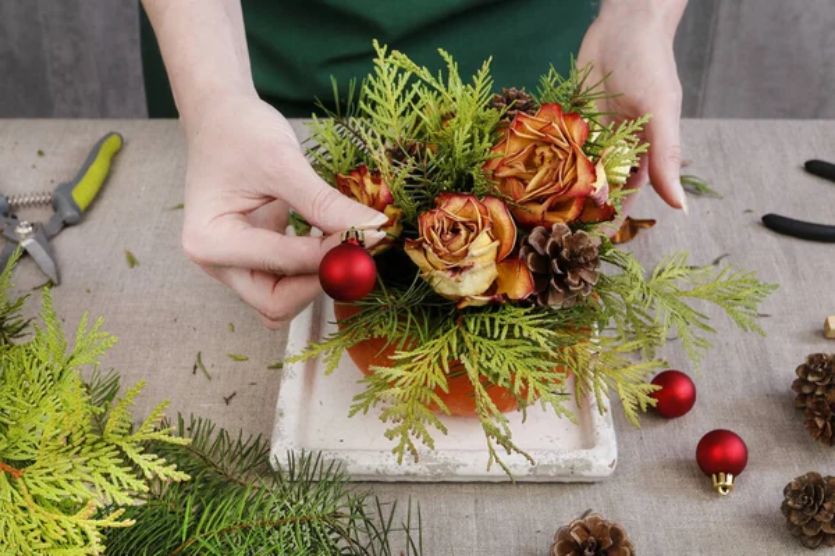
| range to the floral arrangement | 87 centimetres |
| range to the red christmas ornament at (348, 268) | 83 centimetres |
| range to the spot at pixel (170, 367) | 109 centimetres |
| range to the thuja sprig at (672, 299) | 97 centimetres |
| range to the terracotta pot | 94 centimetres |
